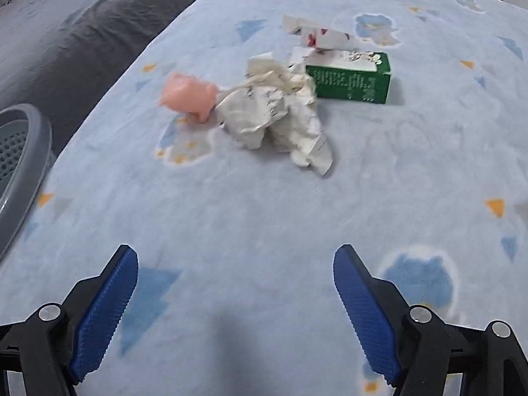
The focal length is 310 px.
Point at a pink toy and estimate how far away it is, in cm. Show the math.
Position in the image: (188, 94)
Opposite edges: (182, 112), (196, 78)
Span in the image = √((196 − 182)² + (112 − 78)²) = 37 px
Real span ≈ 2.7 cm
Distance from the camera = focal length × real span / span in the image = 310 × 2.7 / 37 = 22.6 cm
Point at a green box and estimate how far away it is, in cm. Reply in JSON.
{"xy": [343, 74], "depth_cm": 20.8}
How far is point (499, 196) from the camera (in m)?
0.149
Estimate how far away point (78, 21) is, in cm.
49.1
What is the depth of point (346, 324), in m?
0.133
